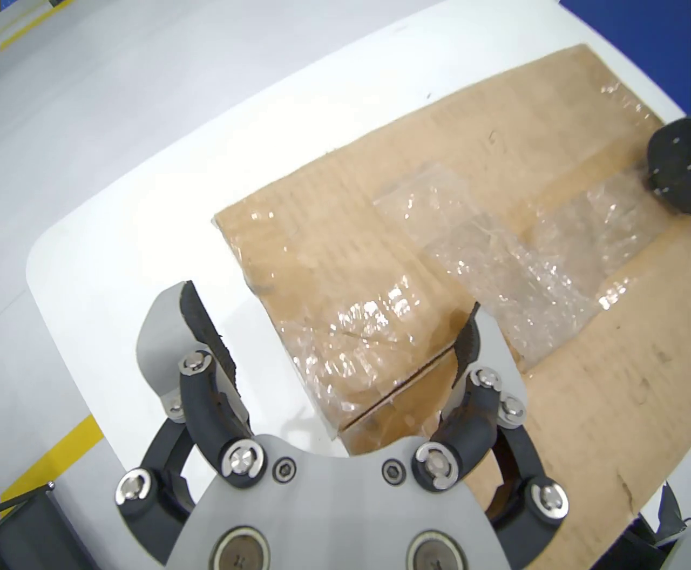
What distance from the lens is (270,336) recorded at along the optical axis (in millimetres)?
271

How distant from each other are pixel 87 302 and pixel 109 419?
0.129 metres

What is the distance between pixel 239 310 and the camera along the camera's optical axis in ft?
0.909

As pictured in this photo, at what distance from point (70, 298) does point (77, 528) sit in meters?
1.130

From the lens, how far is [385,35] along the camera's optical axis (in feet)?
1.237

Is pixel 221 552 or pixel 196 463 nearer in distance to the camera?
pixel 221 552

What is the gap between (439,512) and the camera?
51 millimetres

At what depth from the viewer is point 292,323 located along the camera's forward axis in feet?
0.442

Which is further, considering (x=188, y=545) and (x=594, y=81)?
(x=594, y=81)

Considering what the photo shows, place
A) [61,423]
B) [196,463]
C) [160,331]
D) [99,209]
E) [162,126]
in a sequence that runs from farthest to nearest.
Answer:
[162,126]
[61,423]
[99,209]
[196,463]
[160,331]

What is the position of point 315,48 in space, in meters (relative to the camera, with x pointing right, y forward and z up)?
(-0.099, 1.243, 1.223)

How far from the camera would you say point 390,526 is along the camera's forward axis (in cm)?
4.9

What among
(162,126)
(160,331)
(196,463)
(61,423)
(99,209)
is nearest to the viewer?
(160,331)

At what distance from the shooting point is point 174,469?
0.253 feet

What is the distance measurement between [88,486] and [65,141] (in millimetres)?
1457

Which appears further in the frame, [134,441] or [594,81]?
[134,441]

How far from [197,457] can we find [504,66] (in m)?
0.657

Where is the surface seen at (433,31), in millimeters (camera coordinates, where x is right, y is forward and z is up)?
(156, 383, 413)

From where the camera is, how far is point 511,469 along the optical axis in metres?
0.073

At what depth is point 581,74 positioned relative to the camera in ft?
0.548

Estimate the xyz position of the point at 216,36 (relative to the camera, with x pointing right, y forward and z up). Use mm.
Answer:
(-618, 1247, 1324)

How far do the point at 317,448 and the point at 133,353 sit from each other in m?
0.214

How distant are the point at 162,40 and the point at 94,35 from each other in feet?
1.516
